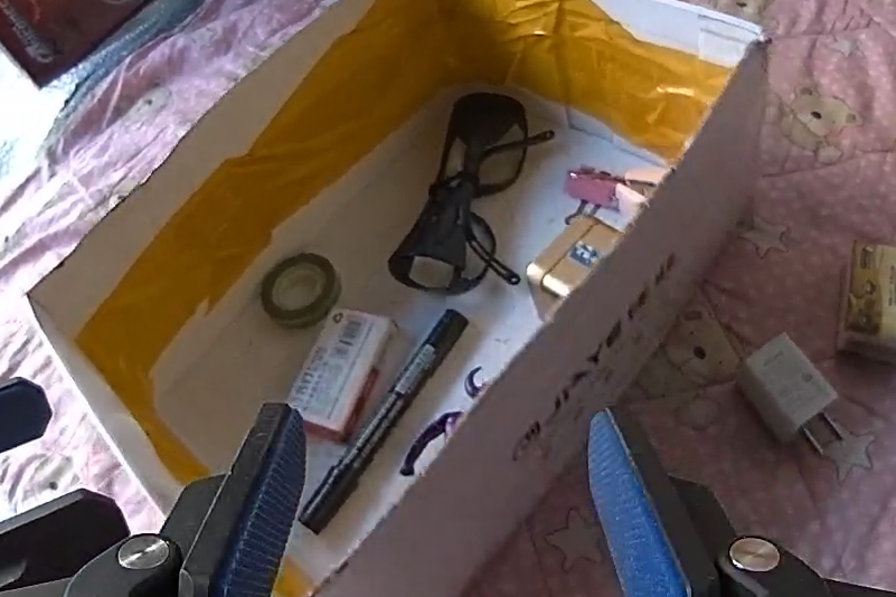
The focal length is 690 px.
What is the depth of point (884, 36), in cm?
40.6
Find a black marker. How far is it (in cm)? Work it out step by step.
Position in the image: (382, 427)
Opposite edges: (305, 527), (461, 314)
Size in the image = √((461 − 305)² + (527 − 314)²) = 264 px
Actual size ≈ 13.4 cm
Depth = focal length × actual size / size in the image = 690 × 13.4 / 264 = 35.0 cm
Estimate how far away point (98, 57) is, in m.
0.630
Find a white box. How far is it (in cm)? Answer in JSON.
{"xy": [625, 328], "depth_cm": 26.1}
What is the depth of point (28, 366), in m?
0.438
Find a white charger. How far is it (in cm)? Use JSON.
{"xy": [788, 395], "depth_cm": 27.0}
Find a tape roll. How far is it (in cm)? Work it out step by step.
Position in the image: (300, 291)
Opposite edges: (272, 318), (329, 261)
Size in the image = √((329 − 272)² + (318 − 261)²) = 81 px
Actual size ≈ 4.8 cm
Depth = focal length × actual size / size in the image = 690 × 4.8 / 81 = 40.9 cm
